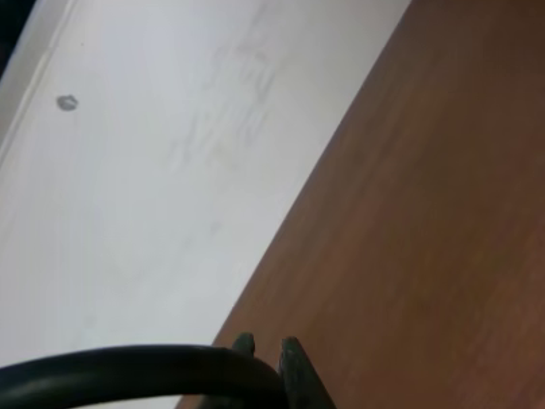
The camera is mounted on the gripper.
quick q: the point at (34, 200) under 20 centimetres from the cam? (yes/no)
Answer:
no
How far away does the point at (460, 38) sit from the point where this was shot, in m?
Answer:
0.524 metres
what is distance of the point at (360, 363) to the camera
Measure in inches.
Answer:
18.8 inches
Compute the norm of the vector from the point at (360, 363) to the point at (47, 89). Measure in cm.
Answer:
44.1 centimetres
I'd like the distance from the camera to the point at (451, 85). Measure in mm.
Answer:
513 millimetres
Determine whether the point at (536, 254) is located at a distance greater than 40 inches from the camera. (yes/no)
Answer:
no
